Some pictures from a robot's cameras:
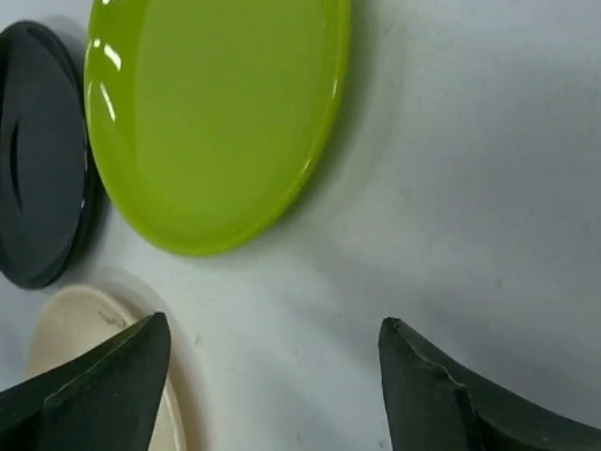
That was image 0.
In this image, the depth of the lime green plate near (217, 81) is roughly 218 mm.
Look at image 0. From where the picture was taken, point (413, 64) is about 168 mm away.
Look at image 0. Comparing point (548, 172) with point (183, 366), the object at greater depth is point (183, 366).
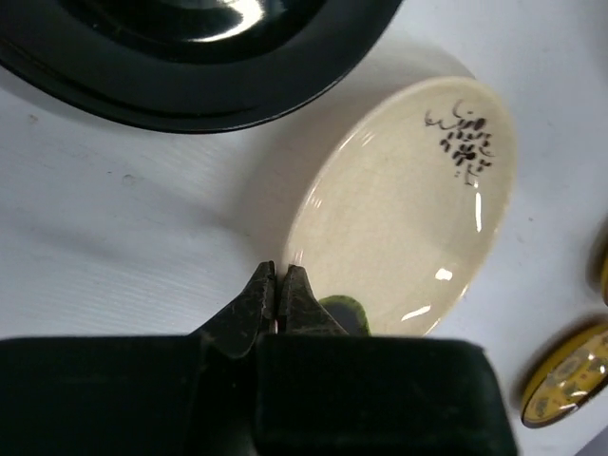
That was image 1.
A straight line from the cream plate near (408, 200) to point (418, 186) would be 8 mm long.
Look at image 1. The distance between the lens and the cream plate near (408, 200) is 188 mm.
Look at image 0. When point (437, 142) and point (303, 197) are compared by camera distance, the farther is point (303, 197).
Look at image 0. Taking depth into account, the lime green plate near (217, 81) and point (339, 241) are 85 mm apart.
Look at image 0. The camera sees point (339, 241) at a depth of 186 mm.
